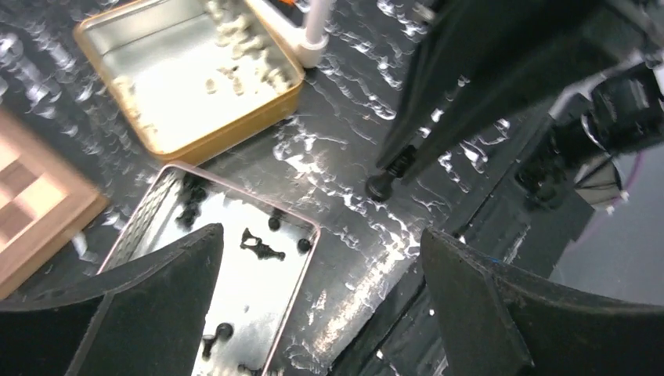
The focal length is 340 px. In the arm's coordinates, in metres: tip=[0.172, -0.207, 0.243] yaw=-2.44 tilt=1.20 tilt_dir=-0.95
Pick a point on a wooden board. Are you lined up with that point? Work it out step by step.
Wooden board: pixel (52, 203)
Going straight down, the gripper lands at: (282, 273)
Gap right in the image: about -0.229 m
Gap up in the image: about 0.062 m
Image right, in the arm's axes = (cos(yaw), sin(yaw)) = (cos(-2.44), sin(-2.44)) = (-0.764, -0.645)
Image up, in the arm's axes = (-sin(yaw), cos(yaw)) = (0.645, -0.764)
Move = gap right * image right + gap up * image up = -0.229 * (-0.764, -0.645) + 0.062 * (0.645, -0.764) = (0.215, 0.100) m
Target = tip + move = (0.172, -0.207) + (0.215, 0.100) = (0.387, -0.107) m
Distance to move = sqrt(0.215^2 + 0.100^2) = 0.237 m
Lined up (within 0.02 m)? 0.237 >= 0.02, so no
